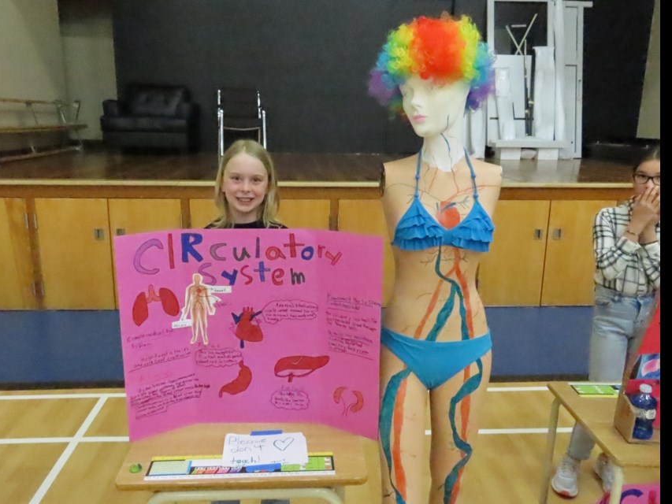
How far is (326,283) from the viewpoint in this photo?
1.27 meters

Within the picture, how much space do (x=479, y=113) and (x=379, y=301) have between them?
5687 millimetres

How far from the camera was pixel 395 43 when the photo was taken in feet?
4.59

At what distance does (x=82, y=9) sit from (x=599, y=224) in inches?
317

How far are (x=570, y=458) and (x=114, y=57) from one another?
7.39 metres

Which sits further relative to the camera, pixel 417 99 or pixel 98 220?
pixel 98 220

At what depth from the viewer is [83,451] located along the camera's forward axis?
2.40m

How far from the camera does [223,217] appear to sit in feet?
6.09

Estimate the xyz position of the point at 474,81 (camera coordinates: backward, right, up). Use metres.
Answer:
(-1.42, 0.34, 0.42)

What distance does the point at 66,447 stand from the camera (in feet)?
7.93

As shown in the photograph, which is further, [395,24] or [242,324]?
[395,24]

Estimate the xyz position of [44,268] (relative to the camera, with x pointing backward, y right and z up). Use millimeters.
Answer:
(-4002, -2077, -121)

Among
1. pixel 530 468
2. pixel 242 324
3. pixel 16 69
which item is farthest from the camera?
pixel 16 69

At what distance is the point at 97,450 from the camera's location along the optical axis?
242 cm

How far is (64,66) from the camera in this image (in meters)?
7.92

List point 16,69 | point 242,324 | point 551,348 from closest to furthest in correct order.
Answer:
point 242,324 → point 551,348 → point 16,69

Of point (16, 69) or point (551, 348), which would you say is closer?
point (551, 348)

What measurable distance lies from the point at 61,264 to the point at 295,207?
1.72 m

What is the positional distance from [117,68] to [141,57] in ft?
1.09

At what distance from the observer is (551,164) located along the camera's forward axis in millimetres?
5925

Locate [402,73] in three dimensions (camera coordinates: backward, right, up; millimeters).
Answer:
(-1394, 162, 437)

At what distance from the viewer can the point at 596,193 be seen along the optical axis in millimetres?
4200

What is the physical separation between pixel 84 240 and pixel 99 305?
49 cm
